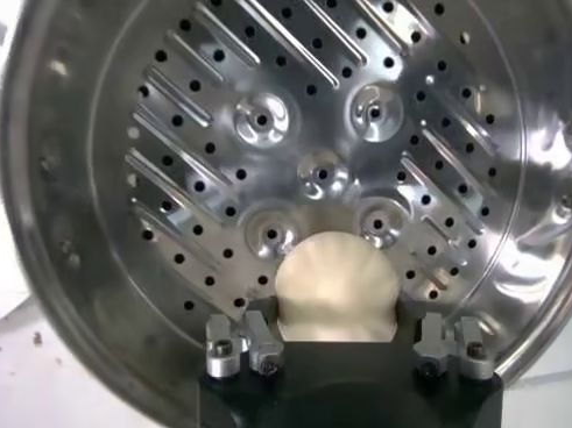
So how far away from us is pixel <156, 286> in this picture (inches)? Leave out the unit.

10

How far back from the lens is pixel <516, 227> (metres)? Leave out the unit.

0.25

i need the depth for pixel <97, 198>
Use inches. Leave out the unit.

9

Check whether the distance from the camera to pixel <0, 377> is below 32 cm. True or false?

False

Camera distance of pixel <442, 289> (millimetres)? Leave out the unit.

261

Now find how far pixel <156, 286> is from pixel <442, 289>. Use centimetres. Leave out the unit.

19

